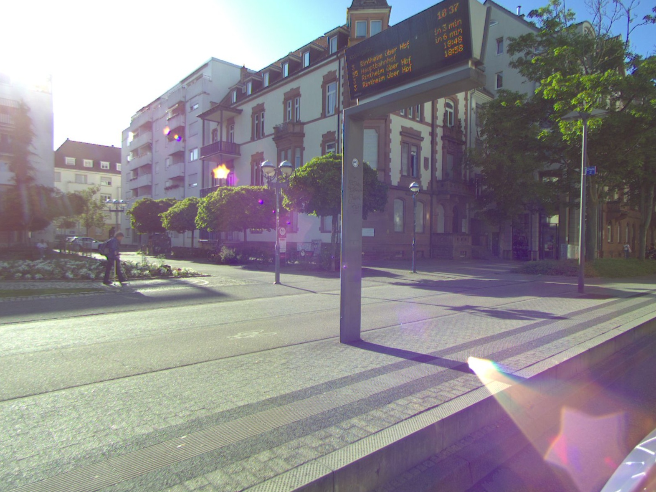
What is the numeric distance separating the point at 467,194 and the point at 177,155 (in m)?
35.1

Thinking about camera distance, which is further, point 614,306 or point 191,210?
point 191,210

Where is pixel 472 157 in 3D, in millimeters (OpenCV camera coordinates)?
(10339, -6063, 29848)

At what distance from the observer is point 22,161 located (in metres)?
41.3

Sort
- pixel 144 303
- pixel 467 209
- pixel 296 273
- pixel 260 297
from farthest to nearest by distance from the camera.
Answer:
pixel 467 209, pixel 296 273, pixel 260 297, pixel 144 303

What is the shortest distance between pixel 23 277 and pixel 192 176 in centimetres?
3463

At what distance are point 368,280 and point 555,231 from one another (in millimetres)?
26260

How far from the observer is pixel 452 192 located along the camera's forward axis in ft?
103

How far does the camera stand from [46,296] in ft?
31.3

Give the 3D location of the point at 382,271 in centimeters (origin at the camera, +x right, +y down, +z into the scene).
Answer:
(238, 106, 1819)

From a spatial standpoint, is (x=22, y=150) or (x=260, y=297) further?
(x=22, y=150)

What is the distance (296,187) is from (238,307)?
9.99m

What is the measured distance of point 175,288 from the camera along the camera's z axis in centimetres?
1129

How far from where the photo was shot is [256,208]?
2316 cm

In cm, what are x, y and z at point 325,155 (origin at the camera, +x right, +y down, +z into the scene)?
(-10, -394, 1860)

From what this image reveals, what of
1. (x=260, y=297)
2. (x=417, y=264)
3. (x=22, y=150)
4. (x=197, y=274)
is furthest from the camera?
(x=22, y=150)

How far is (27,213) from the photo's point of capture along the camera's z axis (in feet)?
90.0

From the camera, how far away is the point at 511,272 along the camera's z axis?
18.3 meters

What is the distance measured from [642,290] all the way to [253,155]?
3027cm

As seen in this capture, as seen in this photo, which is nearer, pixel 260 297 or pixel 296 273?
pixel 260 297

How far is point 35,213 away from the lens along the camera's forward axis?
2713 cm

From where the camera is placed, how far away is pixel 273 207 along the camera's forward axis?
79.4ft

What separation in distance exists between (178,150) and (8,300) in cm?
4342
